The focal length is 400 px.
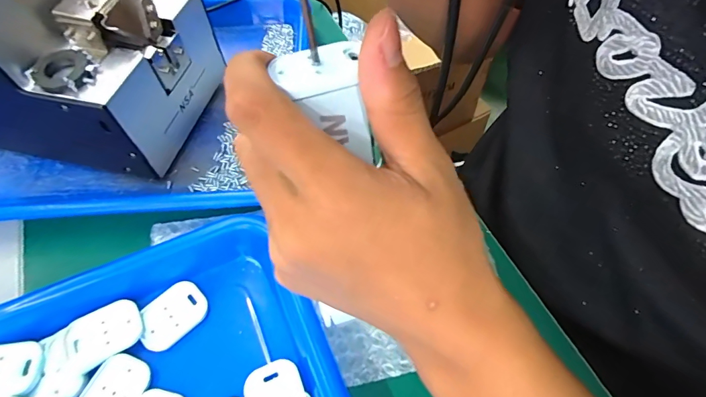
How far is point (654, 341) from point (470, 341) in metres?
0.106

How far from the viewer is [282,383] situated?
8.38 inches

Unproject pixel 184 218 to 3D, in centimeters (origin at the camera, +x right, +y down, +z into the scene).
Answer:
(-11.6, 1.4, 27.6)

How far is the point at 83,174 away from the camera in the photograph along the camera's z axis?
29.7cm

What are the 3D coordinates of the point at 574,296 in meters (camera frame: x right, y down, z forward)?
(0.131, 0.058, 0.235)

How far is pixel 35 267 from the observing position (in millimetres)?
270

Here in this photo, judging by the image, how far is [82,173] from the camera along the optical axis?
0.978ft

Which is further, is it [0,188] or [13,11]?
[0,188]

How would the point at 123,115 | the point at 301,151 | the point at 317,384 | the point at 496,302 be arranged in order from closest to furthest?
the point at 301,151 → the point at 496,302 → the point at 317,384 → the point at 123,115

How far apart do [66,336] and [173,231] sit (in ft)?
0.273

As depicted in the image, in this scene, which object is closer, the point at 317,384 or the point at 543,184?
the point at 317,384

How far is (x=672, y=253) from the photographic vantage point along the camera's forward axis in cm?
17.0

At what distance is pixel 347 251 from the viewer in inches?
5.38

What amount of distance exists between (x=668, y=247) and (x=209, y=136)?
29.7 cm

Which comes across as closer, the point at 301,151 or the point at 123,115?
the point at 301,151

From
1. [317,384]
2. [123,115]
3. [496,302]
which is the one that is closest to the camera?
[496,302]

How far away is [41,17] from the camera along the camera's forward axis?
0.781ft

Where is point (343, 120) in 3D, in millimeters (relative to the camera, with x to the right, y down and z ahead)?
(-4, -29, 147)

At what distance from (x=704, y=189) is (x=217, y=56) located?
322 mm

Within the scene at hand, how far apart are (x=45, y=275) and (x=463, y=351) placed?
0.276 m

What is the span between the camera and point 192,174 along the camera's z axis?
29.4 cm

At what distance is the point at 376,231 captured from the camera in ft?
0.444

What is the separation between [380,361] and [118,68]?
0.237m
